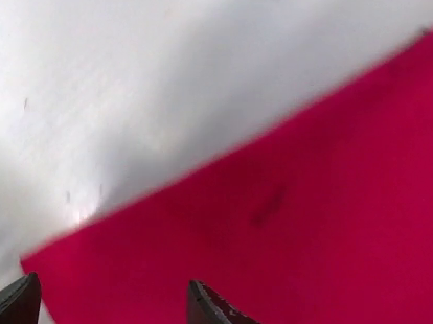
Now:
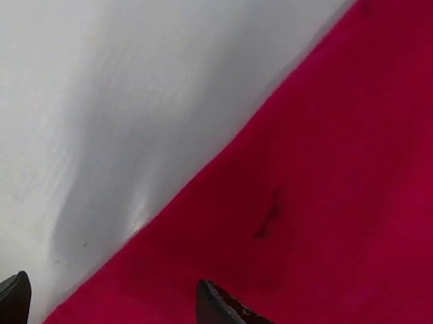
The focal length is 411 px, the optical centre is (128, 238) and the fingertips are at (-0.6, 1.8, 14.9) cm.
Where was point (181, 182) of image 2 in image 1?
[195, 165]
